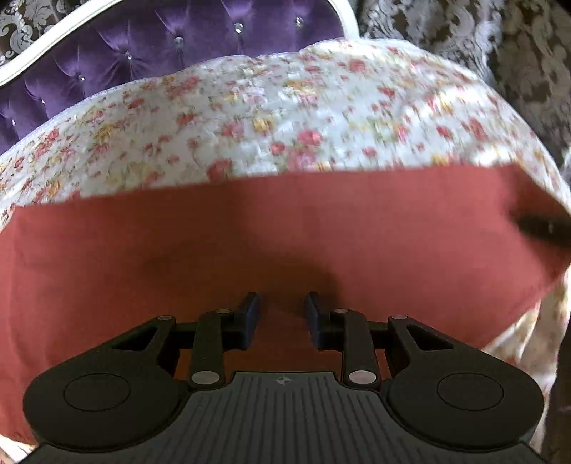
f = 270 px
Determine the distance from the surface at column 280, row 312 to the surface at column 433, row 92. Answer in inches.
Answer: ~13.5 in
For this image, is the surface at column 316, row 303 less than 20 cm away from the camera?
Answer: yes
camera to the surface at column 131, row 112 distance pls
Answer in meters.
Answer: ~0.278 m
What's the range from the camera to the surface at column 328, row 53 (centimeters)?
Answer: ~35.1 cm
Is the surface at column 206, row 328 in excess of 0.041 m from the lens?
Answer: yes
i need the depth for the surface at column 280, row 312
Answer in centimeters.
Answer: ~15.4 cm
